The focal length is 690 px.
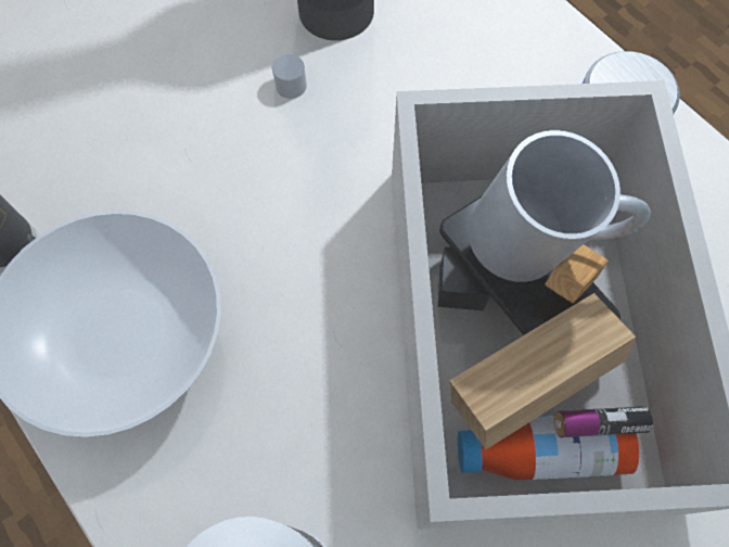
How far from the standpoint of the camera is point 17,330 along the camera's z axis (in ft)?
1.785

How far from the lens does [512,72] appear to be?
664 mm

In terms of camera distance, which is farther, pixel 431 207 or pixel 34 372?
pixel 431 207

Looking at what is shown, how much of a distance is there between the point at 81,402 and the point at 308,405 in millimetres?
174

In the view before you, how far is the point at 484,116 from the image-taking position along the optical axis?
52.5 centimetres

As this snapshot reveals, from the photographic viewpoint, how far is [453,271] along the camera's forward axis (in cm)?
54.2

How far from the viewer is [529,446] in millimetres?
485

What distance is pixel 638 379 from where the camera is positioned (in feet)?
1.796

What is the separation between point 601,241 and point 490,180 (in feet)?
0.357

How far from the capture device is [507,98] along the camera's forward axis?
50.8 centimetres

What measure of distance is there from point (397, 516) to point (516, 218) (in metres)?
0.242

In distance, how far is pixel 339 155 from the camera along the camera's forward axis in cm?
63.0

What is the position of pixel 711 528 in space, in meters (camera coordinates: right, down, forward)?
(0.256, 0.188, 0.508)

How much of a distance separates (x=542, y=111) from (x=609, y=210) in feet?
0.415

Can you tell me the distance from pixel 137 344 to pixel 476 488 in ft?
0.951

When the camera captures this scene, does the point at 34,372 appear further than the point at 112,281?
No

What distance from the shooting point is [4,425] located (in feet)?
4.673

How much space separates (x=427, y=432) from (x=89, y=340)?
301mm

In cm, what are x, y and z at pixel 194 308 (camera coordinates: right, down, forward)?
(-13.7, 2.8, 55.9)

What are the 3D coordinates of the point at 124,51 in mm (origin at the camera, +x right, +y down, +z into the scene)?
(-234, -216, 675)
